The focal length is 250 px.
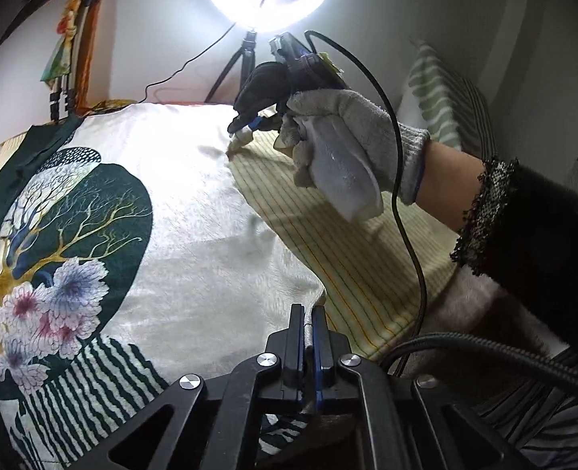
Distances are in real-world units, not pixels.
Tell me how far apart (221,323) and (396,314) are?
4.69 inches

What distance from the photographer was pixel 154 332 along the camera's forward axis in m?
0.12

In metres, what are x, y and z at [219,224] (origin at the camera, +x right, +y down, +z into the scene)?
(-0.057, -0.009, 0.197)

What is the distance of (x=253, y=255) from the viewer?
181 mm

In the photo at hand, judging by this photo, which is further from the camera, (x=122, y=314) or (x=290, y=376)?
(x=122, y=314)

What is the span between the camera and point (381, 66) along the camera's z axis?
0.59 metres

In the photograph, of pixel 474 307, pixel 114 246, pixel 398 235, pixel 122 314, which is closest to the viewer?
pixel 122 314

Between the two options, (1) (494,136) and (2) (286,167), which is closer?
(2) (286,167)

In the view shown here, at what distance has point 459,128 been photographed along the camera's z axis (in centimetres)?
54.6

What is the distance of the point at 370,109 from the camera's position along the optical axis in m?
0.17

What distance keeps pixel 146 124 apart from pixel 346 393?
43.7 centimetres

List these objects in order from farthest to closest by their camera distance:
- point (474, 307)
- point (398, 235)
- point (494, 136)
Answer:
point (494, 136)
point (398, 235)
point (474, 307)

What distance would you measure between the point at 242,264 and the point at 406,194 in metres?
0.13

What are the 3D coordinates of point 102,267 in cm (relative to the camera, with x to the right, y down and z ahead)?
(-13.1, 2.2, 13.4)

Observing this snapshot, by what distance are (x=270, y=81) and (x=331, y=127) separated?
0.08 meters

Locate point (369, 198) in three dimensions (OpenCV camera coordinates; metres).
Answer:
(0.059, -0.027, 0.174)

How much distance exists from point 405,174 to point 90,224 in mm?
257

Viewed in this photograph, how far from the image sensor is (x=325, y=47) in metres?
0.51

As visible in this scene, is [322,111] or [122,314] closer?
[122,314]

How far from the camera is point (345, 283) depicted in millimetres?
177

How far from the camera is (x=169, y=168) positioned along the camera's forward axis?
0.805ft

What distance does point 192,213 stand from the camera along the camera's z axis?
199mm
